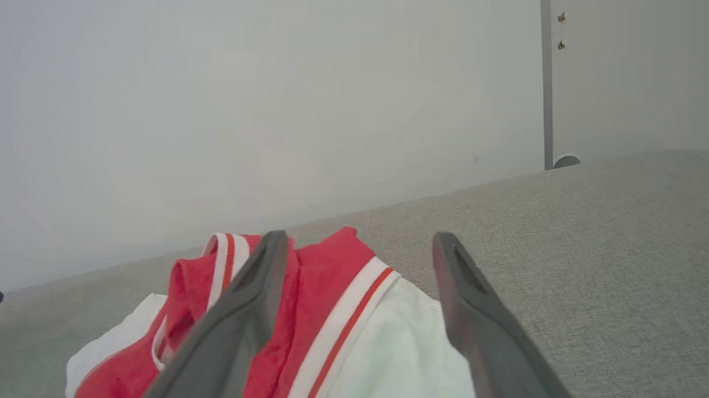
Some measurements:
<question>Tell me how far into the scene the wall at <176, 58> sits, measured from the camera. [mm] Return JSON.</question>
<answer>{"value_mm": 455}</answer>
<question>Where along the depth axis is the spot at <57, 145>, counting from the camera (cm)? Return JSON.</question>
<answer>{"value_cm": 51.2}</answer>
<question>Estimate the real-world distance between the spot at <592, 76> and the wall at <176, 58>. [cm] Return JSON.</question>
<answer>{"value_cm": 54.8}</answer>
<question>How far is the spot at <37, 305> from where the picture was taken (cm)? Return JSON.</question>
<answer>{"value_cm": 40.8}</answer>
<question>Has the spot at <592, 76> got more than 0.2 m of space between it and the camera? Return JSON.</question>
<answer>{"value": true}</answer>
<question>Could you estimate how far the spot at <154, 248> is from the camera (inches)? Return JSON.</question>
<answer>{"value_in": 23.4}</answer>
